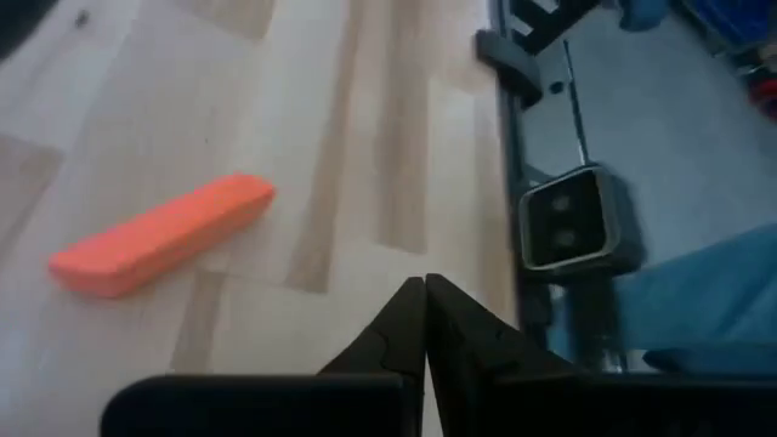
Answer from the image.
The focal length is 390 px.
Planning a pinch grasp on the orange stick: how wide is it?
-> 18 millimeters
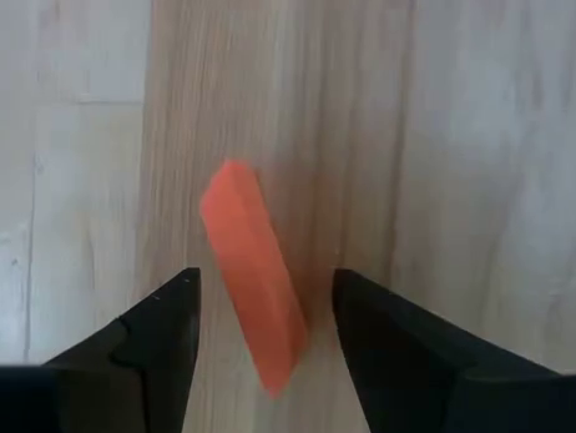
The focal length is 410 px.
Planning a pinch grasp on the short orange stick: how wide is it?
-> 18 millimeters
